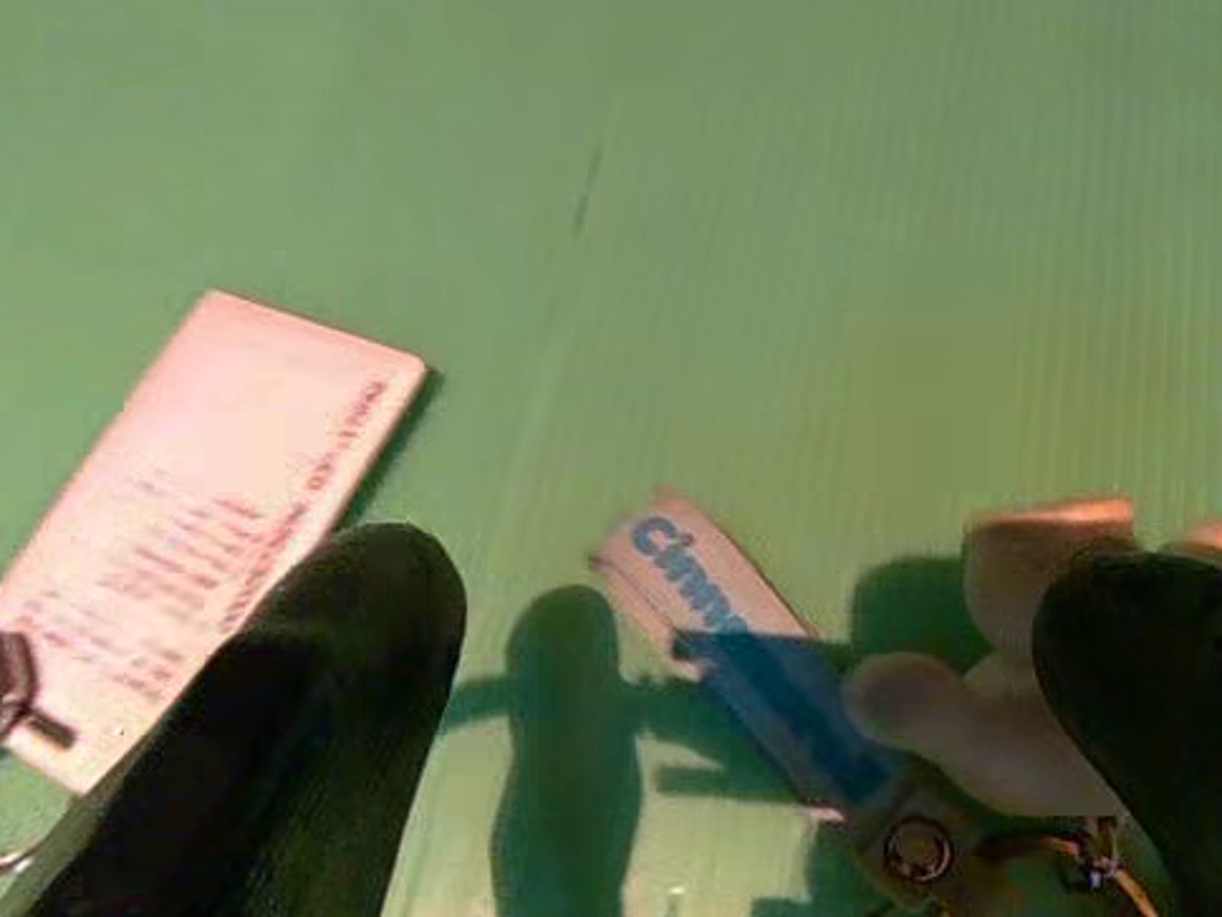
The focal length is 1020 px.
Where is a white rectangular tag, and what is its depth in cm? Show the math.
Position in the image: (243, 443)
Endpoints: (21, 757), (326, 326)
Size in pixels = √((326 − 21)² + (757 − 326)²) = 528 px
Real size ≈ 7.6 cm
Depth = focal length × real size ÷ size in pixels = 1020 × 7.6 ÷ 528 = 14.7 cm
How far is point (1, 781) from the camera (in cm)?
13.9
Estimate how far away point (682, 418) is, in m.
0.151
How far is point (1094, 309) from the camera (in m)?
0.151
